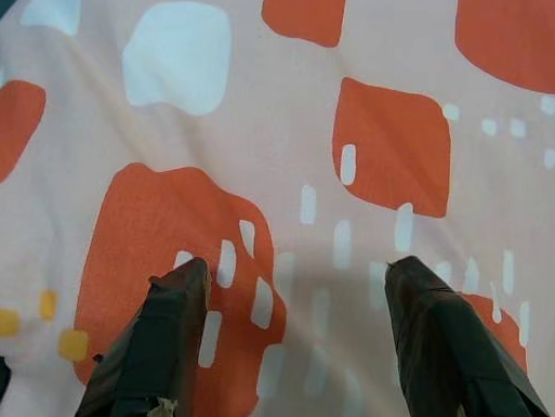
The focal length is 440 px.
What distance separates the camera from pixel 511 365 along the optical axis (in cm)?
7.2

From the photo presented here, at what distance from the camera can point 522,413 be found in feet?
0.209

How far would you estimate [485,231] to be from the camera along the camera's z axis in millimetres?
161

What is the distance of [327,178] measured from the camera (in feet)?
0.474

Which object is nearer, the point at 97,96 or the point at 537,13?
the point at 97,96

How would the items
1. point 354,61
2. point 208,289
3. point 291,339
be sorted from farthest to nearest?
point 354,61
point 291,339
point 208,289

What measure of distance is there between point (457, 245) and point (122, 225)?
109 millimetres

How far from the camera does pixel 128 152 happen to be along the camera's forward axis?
12.9 centimetres

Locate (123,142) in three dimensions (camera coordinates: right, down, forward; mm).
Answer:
(-46, -20, 130)

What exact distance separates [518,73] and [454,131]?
41mm

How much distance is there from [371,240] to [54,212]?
9.5 cm

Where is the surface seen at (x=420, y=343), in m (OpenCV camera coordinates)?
(0.027, 0.026, 0.084)

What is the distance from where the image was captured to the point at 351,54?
0.508 ft

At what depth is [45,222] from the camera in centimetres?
11.8

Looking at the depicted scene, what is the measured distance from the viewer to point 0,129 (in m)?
0.127

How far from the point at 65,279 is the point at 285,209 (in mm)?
67

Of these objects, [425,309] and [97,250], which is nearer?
[425,309]

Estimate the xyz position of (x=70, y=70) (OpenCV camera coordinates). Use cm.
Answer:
(-6.4, -4.3, 13.5)

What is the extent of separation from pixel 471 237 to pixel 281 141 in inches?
2.95

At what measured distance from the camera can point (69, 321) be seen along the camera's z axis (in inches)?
4.53

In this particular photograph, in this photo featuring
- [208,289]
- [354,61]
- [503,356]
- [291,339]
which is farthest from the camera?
[354,61]

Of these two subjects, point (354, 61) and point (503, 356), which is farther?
point (354, 61)

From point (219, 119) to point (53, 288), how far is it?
0.069 metres
